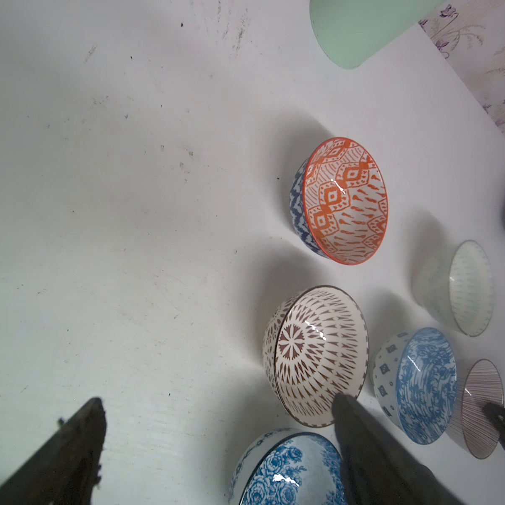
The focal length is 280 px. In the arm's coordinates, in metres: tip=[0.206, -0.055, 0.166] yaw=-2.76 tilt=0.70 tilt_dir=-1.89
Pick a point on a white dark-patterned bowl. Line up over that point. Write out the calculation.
White dark-patterned bowl: pixel (414, 362)
Going straight down, the gripper lands at: (131, 323)
Gap right in the picture ≈ 0.348 m
Gap up in the picture ≈ -0.074 m
Picture right, in the arm's axes = (cos(yaw), sin(yaw)) = (cos(-2.76), sin(-2.76)) = (-0.928, -0.372)
Picture up, in the arm's axes = (-sin(yaw), cos(yaw)) = (0.372, -0.928)
Move = gap right · picture right + gap up · picture up = 0.348 · (-0.928, -0.372) + (-0.074) · (0.372, -0.928) = (-0.350, -0.061) m
Goal = tip + move = (0.206, -0.055) + (-0.350, -0.061) = (-0.144, -0.116) m
Distance to move = √((-0.350)² + (-0.061)²) = 0.355 m
Lined up to begin with (within 0.02 m)? 0.355 ≥ 0.02, so no
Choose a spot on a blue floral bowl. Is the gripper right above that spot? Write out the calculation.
Blue floral bowl: pixel (288, 469)
Going straight down, the gripper lands at: (131, 323)
Gap right in the picture ≈ 0.148 m
Gap up in the picture ≈ -0.144 m
Picture right, in the arm's axes = (cos(yaw), sin(yaw)) = (cos(-2.76), sin(-2.76)) = (-0.928, -0.372)
Picture up, in the arm's axes = (-sin(yaw), cos(yaw)) = (0.372, -0.928)
Move = gap right · picture right + gap up · picture up = 0.148 · (-0.928, -0.372) + (-0.144) · (0.372, -0.928) = (-0.191, 0.079) m
Goal = tip + move = (0.206, -0.055) + (-0.191, 0.079) = (0.015, 0.024) m
Distance to move = √((-0.191)² + 0.079²) = 0.207 m
Lined up (within 0.02 m)? 0.207 ≥ 0.02, so no
